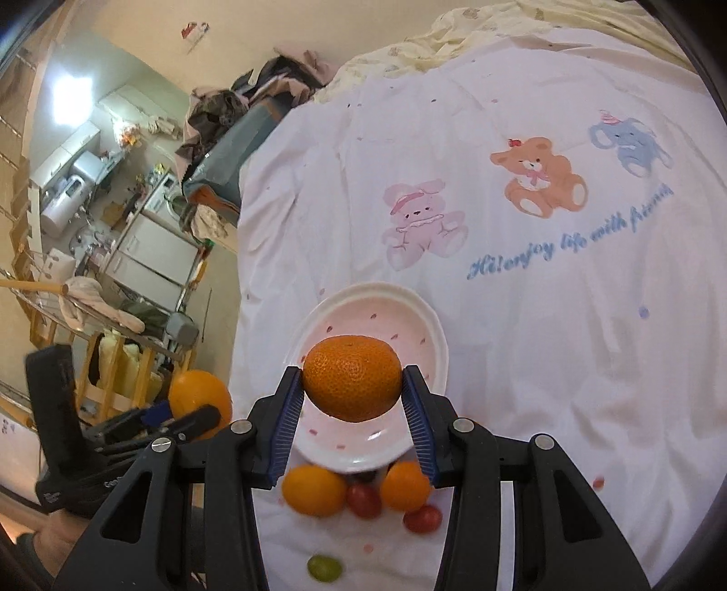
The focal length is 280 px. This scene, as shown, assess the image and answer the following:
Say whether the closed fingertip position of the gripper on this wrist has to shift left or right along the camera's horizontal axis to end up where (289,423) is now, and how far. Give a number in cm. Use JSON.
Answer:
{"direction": "left", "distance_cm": 2.4}

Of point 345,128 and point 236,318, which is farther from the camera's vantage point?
point 236,318

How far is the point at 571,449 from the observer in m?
0.138

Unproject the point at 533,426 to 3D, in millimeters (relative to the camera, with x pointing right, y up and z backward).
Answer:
(139, -95, -168)

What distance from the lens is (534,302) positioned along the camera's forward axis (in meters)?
0.208

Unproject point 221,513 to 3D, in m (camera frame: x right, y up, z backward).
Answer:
(-0.030, -0.048, -0.045)

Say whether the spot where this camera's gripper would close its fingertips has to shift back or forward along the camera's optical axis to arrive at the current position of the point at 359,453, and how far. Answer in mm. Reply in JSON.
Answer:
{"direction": "forward", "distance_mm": 102}

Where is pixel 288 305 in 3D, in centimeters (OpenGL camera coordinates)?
(-9.0, -0.4, -38.5)

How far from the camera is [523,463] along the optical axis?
0.199 ft

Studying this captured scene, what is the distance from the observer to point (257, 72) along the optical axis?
1059mm

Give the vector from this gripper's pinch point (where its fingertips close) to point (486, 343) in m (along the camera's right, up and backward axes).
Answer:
(0.116, 0.001, -0.094)

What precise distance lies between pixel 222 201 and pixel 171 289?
85.12 inches

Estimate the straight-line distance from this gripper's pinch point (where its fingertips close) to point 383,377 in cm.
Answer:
2.6

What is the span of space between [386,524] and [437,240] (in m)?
0.297

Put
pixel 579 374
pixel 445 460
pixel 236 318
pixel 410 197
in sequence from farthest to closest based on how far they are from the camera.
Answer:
pixel 236 318 > pixel 410 197 > pixel 579 374 > pixel 445 460

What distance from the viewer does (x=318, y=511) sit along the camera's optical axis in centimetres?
20.0

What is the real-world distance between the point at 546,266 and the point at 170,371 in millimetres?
2248

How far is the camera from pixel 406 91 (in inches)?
19.68

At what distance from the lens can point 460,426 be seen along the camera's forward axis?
2.97 inches

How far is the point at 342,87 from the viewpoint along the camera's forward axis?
651mm

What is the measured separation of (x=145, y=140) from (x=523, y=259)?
3.298m

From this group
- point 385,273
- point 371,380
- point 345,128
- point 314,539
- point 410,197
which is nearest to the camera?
point 371,380

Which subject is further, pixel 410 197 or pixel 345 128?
pixel 345 128

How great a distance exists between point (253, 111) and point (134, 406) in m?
1.620

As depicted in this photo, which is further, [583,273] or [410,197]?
[410,197]

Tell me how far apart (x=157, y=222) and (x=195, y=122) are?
2.007 metres

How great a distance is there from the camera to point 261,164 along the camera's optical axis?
1.792 feet
